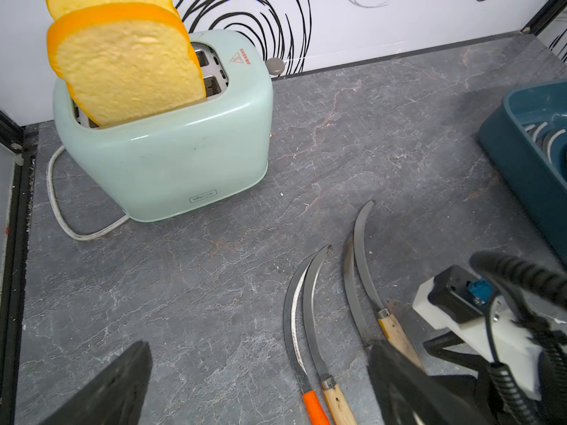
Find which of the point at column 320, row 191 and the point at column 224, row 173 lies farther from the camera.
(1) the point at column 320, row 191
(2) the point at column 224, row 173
1
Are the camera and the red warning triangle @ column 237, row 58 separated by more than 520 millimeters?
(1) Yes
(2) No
2
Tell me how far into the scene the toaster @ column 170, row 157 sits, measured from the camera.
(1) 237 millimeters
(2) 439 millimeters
1
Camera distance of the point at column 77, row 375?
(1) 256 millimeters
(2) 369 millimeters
1
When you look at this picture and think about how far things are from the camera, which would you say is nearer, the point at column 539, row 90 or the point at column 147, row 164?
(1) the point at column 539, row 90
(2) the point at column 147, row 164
2
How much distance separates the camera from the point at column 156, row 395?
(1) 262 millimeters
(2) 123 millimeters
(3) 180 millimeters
1
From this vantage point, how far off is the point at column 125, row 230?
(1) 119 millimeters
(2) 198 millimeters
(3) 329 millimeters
3
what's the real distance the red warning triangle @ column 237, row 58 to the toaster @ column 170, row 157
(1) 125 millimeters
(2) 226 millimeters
1
